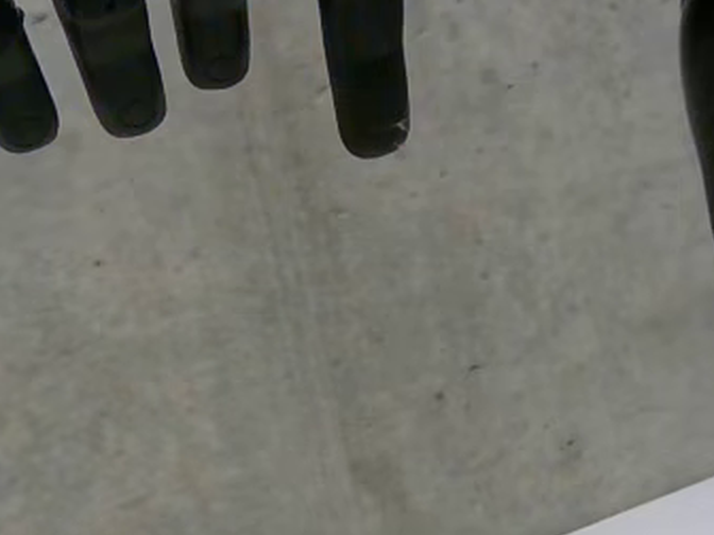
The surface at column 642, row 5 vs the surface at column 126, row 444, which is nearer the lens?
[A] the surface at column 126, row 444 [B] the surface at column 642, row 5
[A] the surface at column 126, row 444
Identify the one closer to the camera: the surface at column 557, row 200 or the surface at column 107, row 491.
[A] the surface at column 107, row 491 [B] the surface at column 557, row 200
[A] the surface at column 107, row 491
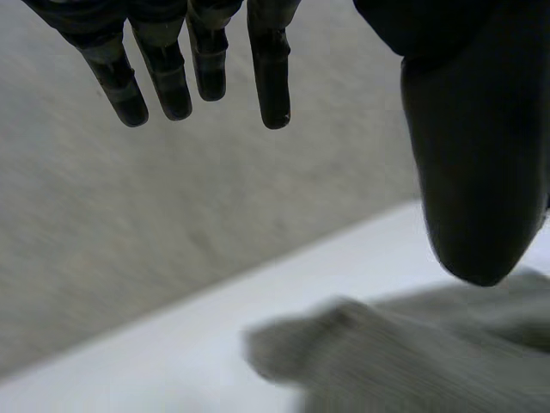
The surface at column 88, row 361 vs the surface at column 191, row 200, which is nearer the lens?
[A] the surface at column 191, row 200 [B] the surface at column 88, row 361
[B] the surface at column 88, row 361
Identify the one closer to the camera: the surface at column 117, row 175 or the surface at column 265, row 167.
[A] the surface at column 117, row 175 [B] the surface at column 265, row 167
[A] the surface at column 117, row 175
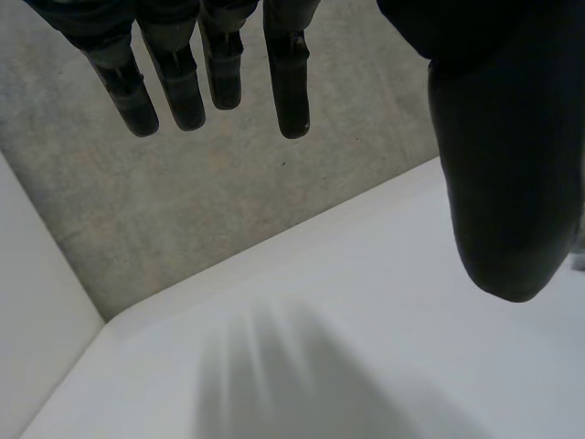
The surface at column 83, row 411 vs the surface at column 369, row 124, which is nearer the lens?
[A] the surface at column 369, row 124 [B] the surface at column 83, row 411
[B] the surface at column 83, row 411
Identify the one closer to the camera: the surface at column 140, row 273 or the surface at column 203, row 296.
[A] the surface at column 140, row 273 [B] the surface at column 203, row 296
[B] the surface at column 203, row 296
